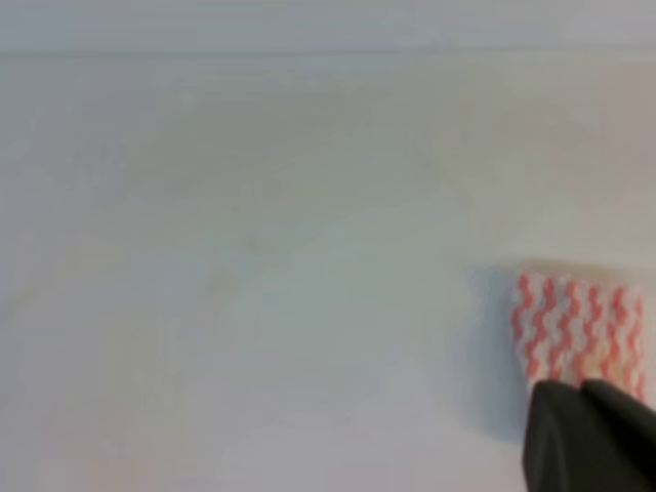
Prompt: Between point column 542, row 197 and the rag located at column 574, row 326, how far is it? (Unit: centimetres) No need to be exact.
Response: That's roughly 11 centimetres.

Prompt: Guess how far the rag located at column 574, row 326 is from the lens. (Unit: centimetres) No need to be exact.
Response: About 37 centimetres from the camera.

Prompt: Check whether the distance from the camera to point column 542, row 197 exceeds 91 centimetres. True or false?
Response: false

